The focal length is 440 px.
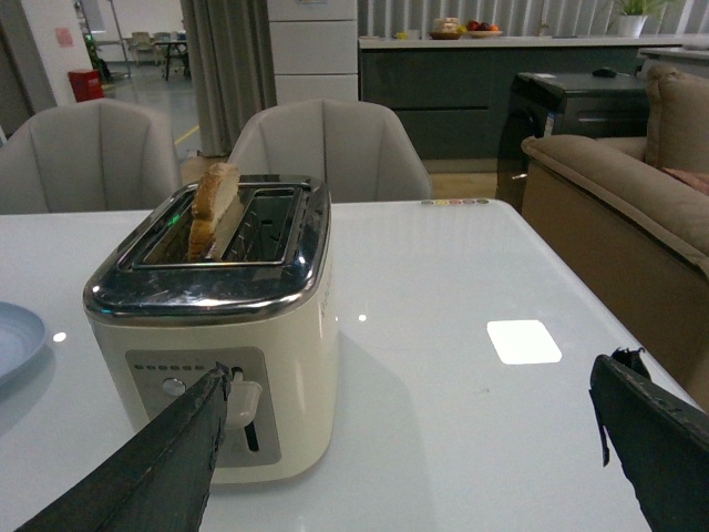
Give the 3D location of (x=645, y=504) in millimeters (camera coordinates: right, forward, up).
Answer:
(56, 85, -45)

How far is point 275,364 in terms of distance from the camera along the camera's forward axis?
27.4cm

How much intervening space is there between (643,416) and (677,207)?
1216 millimetres

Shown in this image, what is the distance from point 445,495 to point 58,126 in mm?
1144

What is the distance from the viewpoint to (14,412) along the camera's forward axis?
433mm

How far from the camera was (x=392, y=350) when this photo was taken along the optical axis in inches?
19.94

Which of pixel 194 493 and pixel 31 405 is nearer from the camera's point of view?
pixel 194 493

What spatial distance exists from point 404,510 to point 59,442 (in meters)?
0.32

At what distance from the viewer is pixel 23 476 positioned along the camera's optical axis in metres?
0.38

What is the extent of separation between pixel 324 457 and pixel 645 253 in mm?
1073

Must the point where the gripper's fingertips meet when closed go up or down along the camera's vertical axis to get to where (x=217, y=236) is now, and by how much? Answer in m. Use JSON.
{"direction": "up", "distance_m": 0.049}

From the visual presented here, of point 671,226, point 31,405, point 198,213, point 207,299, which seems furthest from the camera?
point 671,226

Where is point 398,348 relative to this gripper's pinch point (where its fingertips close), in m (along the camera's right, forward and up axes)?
(0.041, 0.410, -0.067)

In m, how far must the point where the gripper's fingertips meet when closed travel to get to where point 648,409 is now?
0.05

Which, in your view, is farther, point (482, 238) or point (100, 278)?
point (482, 238)

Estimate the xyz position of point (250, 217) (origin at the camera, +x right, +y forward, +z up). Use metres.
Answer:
(-0.096, 0.402, 0.049)

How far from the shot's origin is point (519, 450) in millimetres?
389

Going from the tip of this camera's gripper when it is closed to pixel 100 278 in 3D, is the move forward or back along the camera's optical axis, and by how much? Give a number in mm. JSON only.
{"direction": "forward", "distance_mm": 179}

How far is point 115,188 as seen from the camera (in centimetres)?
105.6

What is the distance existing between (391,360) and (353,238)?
308 millimetres

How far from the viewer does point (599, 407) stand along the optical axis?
0.10 meters

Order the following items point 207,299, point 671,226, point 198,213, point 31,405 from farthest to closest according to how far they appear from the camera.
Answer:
1. point 671,226
2. point 31,405
3. point 198,213
4. point 207,299

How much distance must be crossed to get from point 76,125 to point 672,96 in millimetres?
1824

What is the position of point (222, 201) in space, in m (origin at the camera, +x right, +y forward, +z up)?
(-0.108, 0.357, 0.057)

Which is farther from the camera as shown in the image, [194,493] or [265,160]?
[265,160]

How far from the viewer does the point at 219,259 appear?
316mm

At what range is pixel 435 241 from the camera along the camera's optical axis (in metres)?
0.74
